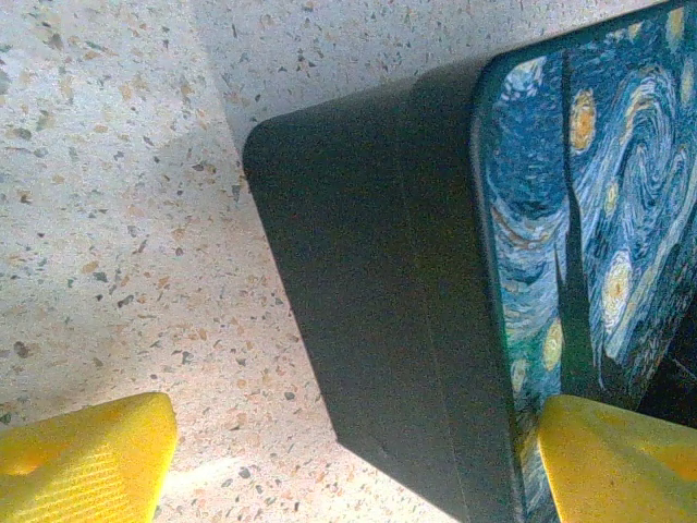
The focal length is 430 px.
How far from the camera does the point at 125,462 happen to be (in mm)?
76

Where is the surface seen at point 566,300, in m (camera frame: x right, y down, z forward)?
(0.048, 0.009, 0.092)

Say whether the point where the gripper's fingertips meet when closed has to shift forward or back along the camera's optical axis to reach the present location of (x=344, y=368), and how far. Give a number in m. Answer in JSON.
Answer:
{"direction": "forward", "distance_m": 0.030}

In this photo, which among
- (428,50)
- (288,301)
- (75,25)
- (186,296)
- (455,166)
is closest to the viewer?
(455,166)

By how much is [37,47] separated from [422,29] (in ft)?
0.412

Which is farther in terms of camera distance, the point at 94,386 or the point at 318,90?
the point at 318,90

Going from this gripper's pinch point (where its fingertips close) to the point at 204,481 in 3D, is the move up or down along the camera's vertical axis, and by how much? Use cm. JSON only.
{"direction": "down", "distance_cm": 3.0}

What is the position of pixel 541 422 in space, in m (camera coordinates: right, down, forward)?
(0.042, 0.035, 0.091)

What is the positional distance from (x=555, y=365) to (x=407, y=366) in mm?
32

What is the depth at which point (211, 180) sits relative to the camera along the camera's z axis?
4.46 inches

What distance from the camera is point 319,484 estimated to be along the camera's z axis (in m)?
0.154

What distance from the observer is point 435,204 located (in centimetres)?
7.0

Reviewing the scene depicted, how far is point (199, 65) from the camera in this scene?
0.352 feet

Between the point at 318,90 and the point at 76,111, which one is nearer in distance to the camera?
the point at 76,111

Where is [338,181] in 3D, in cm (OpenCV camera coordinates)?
(-0.2, -1.6, 8.7)

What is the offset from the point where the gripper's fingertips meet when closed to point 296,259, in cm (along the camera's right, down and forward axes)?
(-1.5, -3.5, 2.4)

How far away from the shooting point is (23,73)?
0.085 metres

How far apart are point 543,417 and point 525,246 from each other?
40 millimetres

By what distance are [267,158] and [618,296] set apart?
10.3 centimetres

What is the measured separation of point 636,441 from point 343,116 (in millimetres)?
78

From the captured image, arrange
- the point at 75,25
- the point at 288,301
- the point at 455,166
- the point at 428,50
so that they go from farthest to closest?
the point at 428,50
the point at 288,301
the point at 75,25
the point at 455,166

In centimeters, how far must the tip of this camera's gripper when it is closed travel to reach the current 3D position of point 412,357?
1.8

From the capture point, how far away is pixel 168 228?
107 millimetres

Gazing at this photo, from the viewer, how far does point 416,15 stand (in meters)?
0.157

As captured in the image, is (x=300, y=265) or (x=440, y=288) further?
(x=300, y=265)

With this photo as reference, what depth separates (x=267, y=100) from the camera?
121 mm
